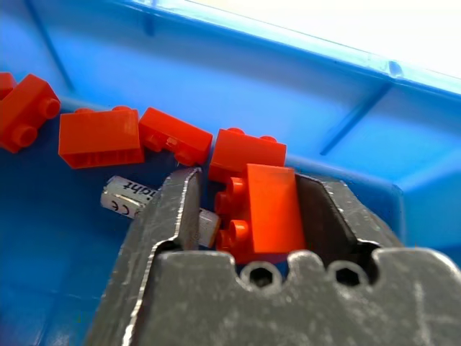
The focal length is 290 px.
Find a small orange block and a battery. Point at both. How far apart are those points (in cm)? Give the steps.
Small orange block: at (95, 138), depth ~ 11.7 cm
Battery: at (124, 196), depth ~ 11.2 cm
Gap across the image ~ 2.7 cm
Depth gap = 11.7 - 11.2 = 0.5 cm
Distance = sqrt(gap across the image**2 + depth gap**2) = sqrt(2.7**2 + 0.5**2) = 2.7 cm
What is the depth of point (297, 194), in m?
0.097
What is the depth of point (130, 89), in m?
0.121
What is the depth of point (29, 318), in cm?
10.1
